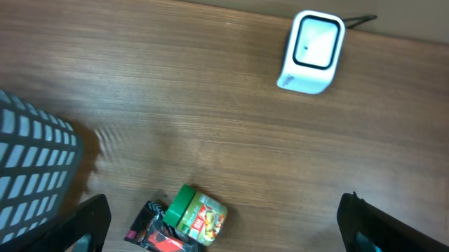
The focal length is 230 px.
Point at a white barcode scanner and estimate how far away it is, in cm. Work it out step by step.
Pixel: (317, 33)
Edges: (287, 46), (338, 59)
Apparent size = √((338 − 287)² + (59 − 46)²) = 53 px
True size ≈ 9.1 cm
Depth = focal length × true size / apparent size = 230 × 9.1 / 53 = 39.5 cm
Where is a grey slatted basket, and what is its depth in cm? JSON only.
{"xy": [41, 144], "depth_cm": 27.5}
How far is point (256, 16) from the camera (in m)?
0.476
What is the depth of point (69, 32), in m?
0.447
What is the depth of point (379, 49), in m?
0.479
